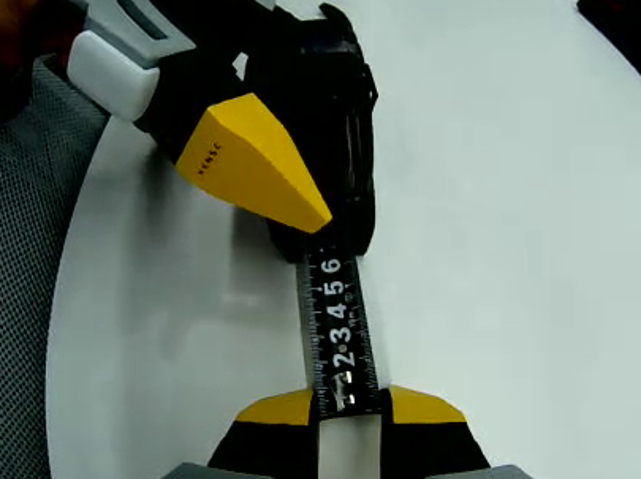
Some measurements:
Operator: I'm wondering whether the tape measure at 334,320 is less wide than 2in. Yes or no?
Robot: yes
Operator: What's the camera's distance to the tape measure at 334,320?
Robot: approx. 11.9cm
